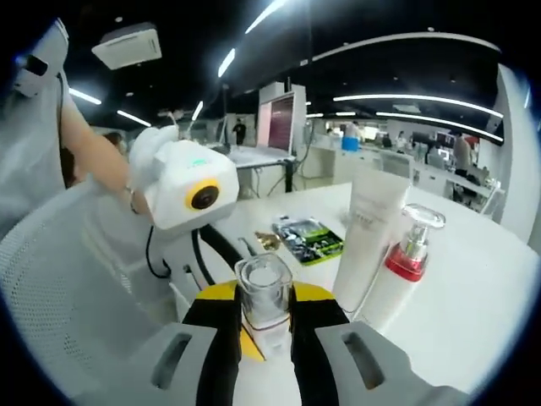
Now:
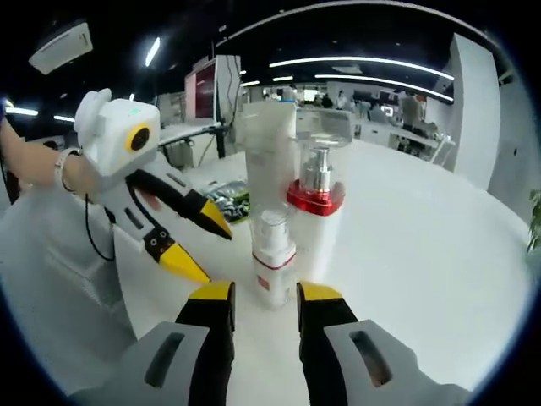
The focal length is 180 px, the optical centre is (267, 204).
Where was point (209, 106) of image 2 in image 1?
[284, 138]
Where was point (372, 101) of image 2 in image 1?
[429, 144]
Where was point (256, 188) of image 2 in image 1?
[355, 247]
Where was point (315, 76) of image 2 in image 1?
[376, 113]
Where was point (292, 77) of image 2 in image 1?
[354, 113]
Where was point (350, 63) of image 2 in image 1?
[409, 101]
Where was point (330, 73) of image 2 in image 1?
[390, 111]
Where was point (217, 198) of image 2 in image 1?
[289, 235]
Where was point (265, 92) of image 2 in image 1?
[327, 126]
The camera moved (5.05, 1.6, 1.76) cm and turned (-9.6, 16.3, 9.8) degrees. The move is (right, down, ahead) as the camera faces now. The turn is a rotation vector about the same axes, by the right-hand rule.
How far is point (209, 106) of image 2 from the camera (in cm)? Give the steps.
Same point in image 1: (284, 138)
Lens distortion: too large to triangulate
Estimated depth ≈ 54.6 cm
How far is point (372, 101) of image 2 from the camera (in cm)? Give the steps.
Same point in image 1: (429, 144)
Lens distortion: too large to triangulate
Estimated depth ≈ 372.8 cm
